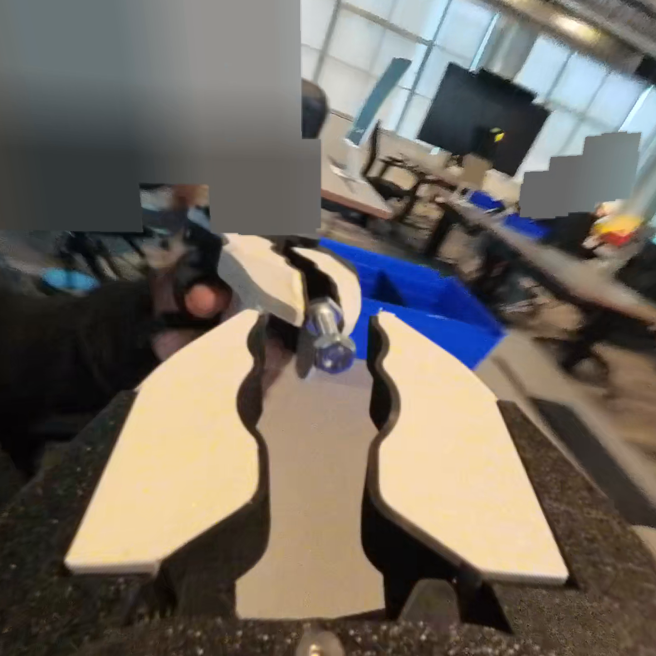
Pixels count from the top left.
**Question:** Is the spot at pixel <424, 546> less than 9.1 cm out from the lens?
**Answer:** yes

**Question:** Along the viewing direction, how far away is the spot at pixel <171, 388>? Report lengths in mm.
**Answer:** It's 92 mm away.

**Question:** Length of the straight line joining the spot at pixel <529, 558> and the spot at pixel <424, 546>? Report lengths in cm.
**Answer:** The distance is about 1.4 cm.

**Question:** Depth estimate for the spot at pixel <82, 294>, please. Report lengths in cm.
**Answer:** It's 39.2 cm away.

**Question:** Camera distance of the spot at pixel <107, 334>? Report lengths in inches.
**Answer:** The camera is 14.4 in from the spot at pixel <107, 334>.

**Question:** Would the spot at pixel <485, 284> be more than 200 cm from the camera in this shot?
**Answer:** yes

